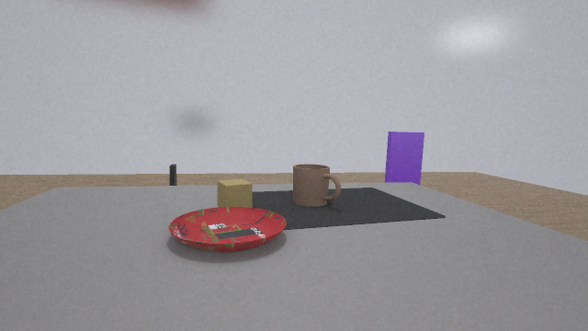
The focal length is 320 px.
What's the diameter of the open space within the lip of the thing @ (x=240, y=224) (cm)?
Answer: Approx. 15.6 cm
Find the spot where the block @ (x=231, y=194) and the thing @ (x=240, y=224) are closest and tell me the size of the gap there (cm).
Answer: Approx. 3.2 cm
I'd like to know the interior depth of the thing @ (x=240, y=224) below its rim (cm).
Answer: Approx. 1.8 cm
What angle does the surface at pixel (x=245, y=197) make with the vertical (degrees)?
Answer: Approx. 0 degrees
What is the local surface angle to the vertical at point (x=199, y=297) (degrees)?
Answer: Approx. 90 degrees
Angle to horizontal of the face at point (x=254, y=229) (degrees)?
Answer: Approx. 0 degrees
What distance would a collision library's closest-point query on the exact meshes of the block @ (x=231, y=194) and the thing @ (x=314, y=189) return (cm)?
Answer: Approx. 9.2 cm
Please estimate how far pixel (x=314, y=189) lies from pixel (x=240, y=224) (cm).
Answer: Approx. 17.5 cm
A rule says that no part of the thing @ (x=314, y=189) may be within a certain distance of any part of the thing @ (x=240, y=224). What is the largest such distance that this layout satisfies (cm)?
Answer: Approx. 12.1 cm
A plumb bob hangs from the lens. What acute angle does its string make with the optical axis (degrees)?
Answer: Approx. 82 degrees
